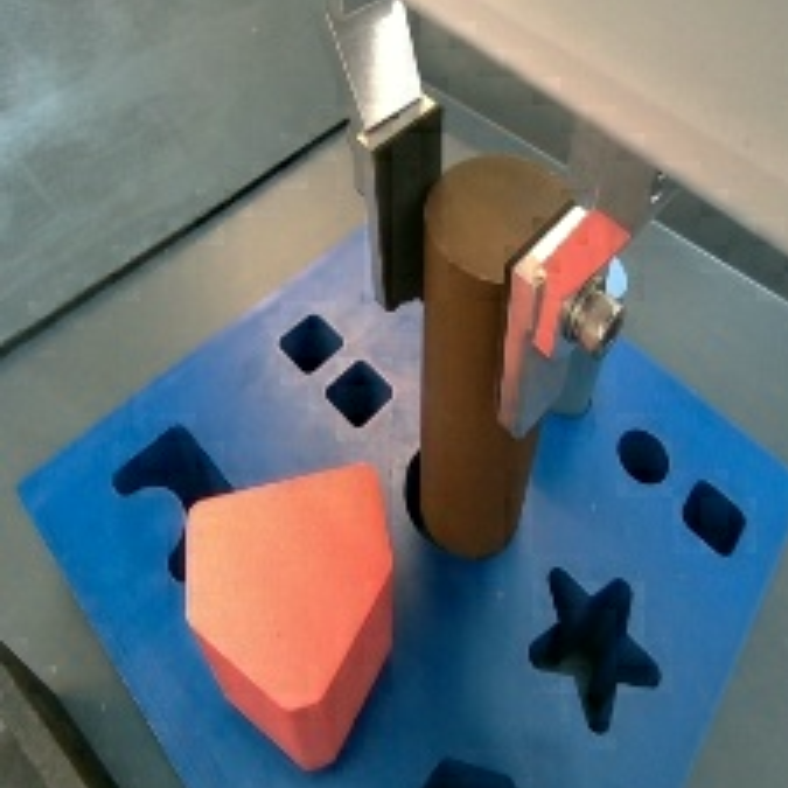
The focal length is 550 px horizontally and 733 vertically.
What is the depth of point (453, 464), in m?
0.173
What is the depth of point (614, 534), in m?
0.215
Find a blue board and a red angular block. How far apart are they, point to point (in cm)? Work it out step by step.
Blue board: pixel (698, 541), depth: about 21.7 cm
Red angular block: pixel (288, 583), depth: about 14.0 cm
Offset across the image: about 14.2 cm
Depth offset = 21.7 - 14.0 = 7.7 cm
Distance = sqrt(offset across the image^2 + depth offset^2) = sqrt(14.2^2 + 7.7^2) = 16.2 cm
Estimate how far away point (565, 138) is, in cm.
42.3
